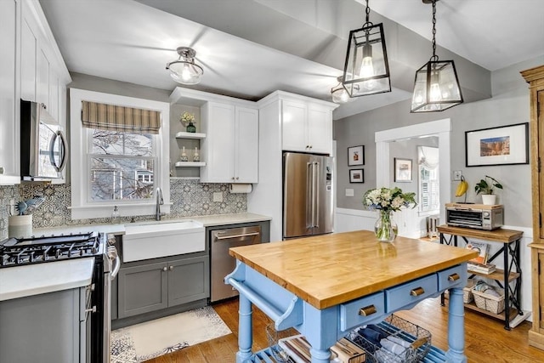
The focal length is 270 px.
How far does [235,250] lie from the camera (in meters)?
1.78

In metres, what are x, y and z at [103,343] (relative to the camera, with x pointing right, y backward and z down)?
(-0.99, -1.57, 0.94)

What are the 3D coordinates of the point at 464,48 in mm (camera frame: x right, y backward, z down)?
(1763, -2463, -1222)

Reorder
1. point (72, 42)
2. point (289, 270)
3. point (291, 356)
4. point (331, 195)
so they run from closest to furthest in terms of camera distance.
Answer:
point (289, 270)
point (291, 356)
point (72, 42)
point (331, 195)

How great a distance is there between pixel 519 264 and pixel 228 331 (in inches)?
116

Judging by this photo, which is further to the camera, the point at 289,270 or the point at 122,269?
the point at 122,269

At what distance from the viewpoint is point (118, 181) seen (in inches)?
121

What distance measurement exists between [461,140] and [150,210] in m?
3.74

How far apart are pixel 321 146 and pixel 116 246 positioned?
2619 mm

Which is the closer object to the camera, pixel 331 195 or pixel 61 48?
pixel 61 48

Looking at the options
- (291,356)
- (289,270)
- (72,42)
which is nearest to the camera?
(289,270)

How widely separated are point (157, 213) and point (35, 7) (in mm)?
2074

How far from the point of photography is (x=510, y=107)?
109 inches

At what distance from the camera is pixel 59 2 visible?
1.72 meters

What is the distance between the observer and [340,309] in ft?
3.85

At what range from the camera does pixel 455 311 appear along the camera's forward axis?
1690mm

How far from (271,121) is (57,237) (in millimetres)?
2408

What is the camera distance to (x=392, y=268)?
143 centimetres

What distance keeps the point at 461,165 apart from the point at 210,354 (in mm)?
3263

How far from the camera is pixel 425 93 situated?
5.71ft

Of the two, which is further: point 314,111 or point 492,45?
point 314,111

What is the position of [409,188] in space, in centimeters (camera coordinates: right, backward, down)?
(293, -573, 14)

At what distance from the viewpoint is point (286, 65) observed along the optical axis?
103 inches
